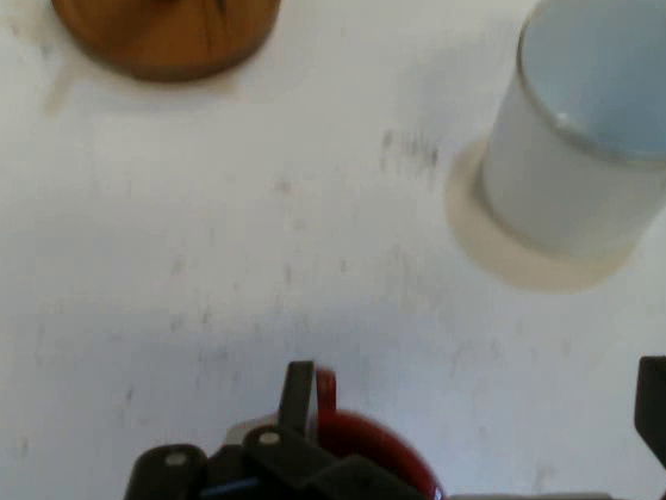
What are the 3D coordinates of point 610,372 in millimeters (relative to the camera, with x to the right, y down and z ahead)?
(143, 64, 373)

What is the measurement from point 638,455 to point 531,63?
7.79 inches

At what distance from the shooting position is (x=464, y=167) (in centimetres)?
43.0

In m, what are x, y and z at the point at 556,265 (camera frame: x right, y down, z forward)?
(0.125, 0.009, 0.401)

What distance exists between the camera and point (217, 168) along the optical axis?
425 millimetres

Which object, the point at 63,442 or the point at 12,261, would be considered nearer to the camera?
the point at 63,442

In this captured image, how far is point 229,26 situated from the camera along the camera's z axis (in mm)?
458

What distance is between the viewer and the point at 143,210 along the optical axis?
411mm

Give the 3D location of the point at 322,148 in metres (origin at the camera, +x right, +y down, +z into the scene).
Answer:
(-0.006, -0.061, 0.434)

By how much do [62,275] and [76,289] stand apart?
0.039ft

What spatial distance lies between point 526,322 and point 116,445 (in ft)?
0.714

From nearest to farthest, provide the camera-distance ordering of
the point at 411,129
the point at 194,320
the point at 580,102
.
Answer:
1. the point at 580,102
2. the point at 194,320
3. the point at 411,129

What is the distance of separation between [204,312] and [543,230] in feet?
0.618

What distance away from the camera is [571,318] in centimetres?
38.7

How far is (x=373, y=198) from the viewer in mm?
418

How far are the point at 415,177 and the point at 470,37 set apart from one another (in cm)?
11.7

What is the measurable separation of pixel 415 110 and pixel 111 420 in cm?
25.1

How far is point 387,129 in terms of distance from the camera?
44.1 cm

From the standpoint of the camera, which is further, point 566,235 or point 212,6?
point 212,6

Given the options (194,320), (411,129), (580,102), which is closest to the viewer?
(580,102)

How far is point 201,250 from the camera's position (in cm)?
40.0

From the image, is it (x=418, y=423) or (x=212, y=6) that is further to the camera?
(x=212, y=6)

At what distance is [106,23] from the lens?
0.455m
